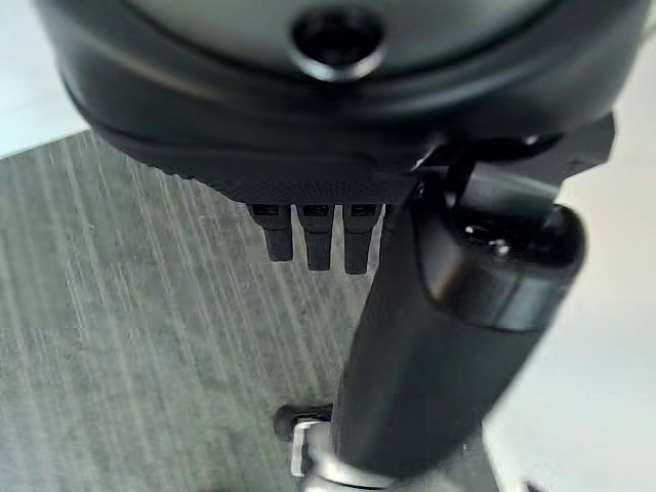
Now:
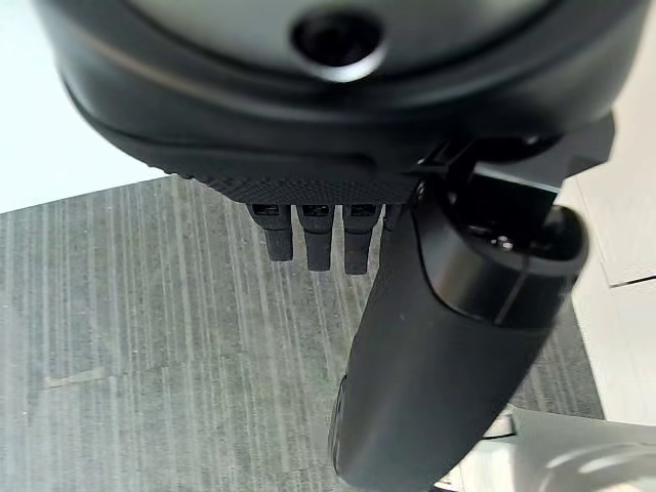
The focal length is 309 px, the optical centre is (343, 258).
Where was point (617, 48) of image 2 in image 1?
on the gripper
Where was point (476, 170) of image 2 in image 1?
on the gripper
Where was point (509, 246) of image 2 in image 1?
on the gripper
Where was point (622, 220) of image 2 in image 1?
hidden
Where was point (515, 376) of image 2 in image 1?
on the gripper
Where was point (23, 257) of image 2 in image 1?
out of view
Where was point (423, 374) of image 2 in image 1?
on the gripper
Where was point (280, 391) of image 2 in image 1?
[132, 383]
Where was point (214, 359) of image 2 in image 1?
[53, 362]
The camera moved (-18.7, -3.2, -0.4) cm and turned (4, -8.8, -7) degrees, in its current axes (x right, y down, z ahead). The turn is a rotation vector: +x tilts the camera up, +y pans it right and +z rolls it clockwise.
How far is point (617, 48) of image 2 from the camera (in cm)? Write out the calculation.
In image 1: it moves with the camera, so can't triangulate
Depth by eye ≈ 4.2 cm
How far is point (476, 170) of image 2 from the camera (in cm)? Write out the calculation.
In image 1: it moves with the camera, so can't triangulate
Depth by eye ≈ 5.4 cm
